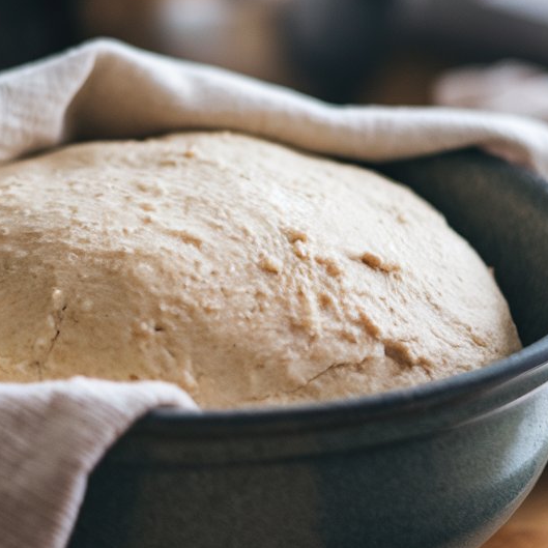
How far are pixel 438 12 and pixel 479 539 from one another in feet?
3.82

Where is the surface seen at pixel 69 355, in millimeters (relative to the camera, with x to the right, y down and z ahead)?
(-73, 29, 463)

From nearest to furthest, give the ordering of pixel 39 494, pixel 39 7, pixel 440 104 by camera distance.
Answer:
pixel 39 494 < pixel 440 104 < pixel 39 7

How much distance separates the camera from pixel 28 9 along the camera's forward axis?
4.07 feet

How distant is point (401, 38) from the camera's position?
1530mm

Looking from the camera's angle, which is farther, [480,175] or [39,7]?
[39,7]

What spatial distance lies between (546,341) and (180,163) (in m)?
0.20

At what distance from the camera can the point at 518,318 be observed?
0.60 m

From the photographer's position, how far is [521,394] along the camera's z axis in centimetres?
44

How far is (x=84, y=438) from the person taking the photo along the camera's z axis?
1.26 feet

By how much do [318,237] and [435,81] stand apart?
36.8 inches

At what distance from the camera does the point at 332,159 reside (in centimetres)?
66

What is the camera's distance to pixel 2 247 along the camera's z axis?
19.9 inches

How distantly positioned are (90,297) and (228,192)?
0.10m

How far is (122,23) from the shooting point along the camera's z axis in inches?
42.4

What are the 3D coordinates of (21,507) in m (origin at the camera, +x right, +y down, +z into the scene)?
(-0.08, 0.07, 0.39)

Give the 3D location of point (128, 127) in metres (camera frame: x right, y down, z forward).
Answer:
(-0.07, -0.07, 0.65)

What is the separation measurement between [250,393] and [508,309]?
0.16m

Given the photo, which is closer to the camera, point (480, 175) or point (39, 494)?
point (39, 494)

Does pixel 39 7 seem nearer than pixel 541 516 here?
No

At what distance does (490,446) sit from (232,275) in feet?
0.38

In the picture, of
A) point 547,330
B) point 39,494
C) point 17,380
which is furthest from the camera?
point 547,330

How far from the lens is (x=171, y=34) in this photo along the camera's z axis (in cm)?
106
